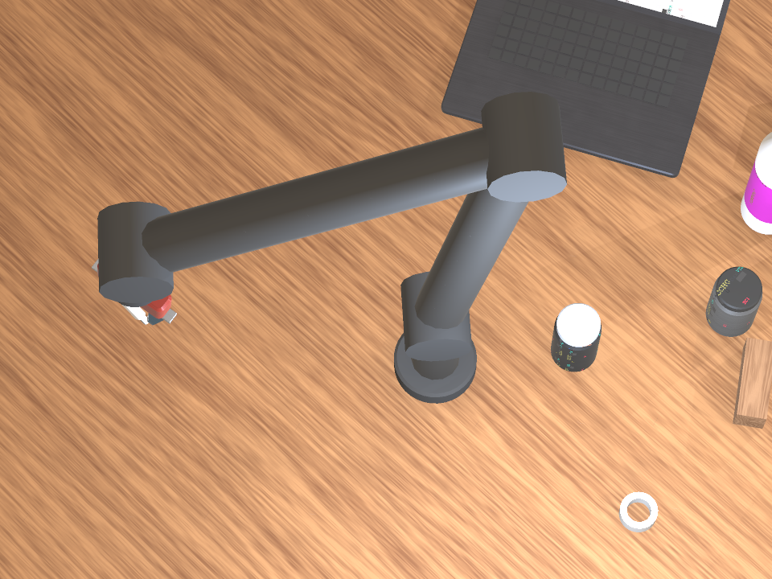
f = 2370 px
[INFO] real distance the laptop located at x=596, y=70 to the block located at x=753, y=383: 0.52 m
[INFO] d(the surface at x=739, y=576, the jar located at x=734, y=301): 0.36 m
[INFO] the jar located at x=734, y=301 depth from viewpoint: 3.12 m
[INFO] the surface at x=578, y=379 → the surface at x=716, y=22 length: 0.56 m
[INFO] the laptop located at x=596, y=70 depth from viewpoint: 3.35 m
[INFO] the block located at x=753, y=383 distance from viewpoint: 3.15 m
[INFO] the surface at x=578, y=379 depth: 3.20 m
